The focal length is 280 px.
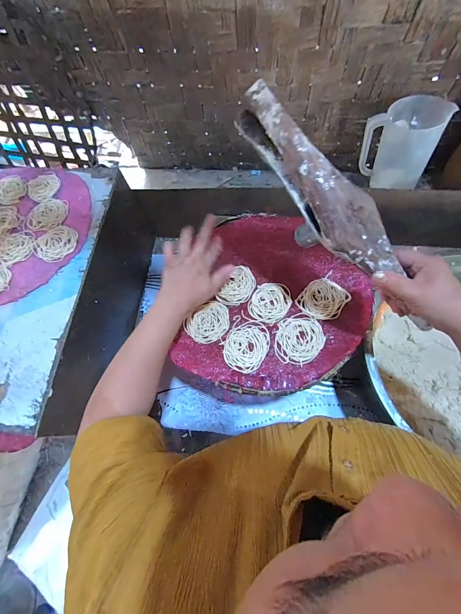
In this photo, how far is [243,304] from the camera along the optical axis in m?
0.490

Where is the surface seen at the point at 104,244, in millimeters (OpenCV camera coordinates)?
(-257, -128, 575)

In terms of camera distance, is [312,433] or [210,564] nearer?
[210,564]

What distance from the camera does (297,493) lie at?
0.753 feet

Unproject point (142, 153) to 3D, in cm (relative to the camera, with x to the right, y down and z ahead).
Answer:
(-24.1, -42.2, 77.8)

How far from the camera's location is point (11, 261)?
1.719 ft

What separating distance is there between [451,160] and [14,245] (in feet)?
3.114

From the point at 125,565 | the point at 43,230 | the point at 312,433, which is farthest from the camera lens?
the point at 43,230

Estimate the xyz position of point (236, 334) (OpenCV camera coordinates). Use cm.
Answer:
(1.0, 4.6, 46.7)

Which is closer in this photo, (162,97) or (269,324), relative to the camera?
(269,324)

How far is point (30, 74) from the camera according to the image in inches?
23.82

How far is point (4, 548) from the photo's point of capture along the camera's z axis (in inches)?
45.48

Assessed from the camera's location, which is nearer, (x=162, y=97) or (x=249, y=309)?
(x=249, y=309)

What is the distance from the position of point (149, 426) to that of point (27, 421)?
0.696 feet

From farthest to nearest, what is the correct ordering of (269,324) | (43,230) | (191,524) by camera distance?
(43,230) → (269,324) → (191,524)

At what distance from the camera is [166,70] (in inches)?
22.64

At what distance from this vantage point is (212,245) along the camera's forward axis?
1.597 feet

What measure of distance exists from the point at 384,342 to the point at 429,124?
453mm

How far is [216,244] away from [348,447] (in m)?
0.356

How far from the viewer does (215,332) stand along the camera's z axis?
471mm

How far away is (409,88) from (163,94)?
1.643 ft

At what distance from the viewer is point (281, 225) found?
54.3 cm

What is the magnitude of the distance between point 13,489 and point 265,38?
170.1cm
